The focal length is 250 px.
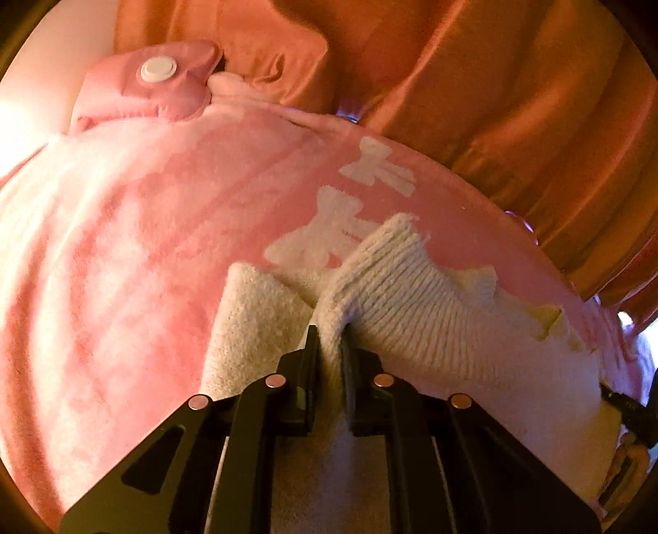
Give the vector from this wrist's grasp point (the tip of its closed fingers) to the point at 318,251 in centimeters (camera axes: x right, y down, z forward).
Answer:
(-0.7, -4.8, 4.4)

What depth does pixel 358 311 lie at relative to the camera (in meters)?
0.126

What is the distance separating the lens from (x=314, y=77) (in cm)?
24.5

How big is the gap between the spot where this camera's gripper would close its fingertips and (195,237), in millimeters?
103

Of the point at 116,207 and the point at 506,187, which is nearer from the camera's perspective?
the point at 116,207

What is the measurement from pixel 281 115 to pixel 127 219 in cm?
23.3

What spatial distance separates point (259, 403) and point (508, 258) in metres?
0.337

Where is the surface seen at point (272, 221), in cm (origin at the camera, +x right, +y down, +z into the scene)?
(-4.1, -3.6, 17.8)

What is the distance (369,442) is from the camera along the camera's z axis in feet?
0.315

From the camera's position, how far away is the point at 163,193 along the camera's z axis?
158 mm

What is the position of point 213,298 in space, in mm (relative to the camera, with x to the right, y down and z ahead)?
(-62, 15, 125)

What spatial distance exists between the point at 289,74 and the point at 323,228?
236 millimetres

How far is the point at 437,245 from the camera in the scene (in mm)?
232

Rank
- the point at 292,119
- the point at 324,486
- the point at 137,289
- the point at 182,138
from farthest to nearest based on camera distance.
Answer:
the point at 292,119 → the point at 182,138 → the point at 137,289 → the point at 324,486

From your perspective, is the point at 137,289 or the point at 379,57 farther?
the point at 379,57

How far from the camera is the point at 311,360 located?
0.089 metres

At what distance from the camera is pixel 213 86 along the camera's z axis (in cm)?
24.1

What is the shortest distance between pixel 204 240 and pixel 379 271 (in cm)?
10.9

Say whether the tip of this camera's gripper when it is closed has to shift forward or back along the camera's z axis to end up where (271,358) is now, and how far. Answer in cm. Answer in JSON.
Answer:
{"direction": "back", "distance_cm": 2.4}

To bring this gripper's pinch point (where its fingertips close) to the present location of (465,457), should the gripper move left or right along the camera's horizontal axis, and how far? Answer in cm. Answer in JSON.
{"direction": "right", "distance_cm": 3.6}

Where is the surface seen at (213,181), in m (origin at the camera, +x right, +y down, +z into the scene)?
(-0.095, -0.074, 0.184)

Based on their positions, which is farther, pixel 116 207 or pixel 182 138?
pixel 182 138

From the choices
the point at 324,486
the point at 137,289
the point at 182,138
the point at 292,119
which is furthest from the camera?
the point at 292,119

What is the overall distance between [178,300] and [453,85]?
0.366 m

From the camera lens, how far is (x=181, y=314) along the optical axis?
112 millimetres

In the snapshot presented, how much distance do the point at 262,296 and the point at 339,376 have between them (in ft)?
0.176

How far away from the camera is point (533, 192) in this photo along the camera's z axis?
0.311 meters
